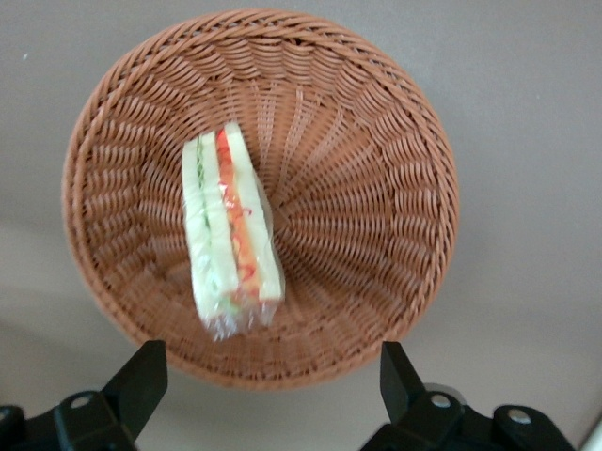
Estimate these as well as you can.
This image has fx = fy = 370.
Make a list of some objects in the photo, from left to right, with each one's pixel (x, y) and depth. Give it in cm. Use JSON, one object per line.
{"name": "wrapped sandwich", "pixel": [238, 279], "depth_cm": 21.0}
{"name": "brown wicker basket", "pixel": [355, 164], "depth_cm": 30.1}

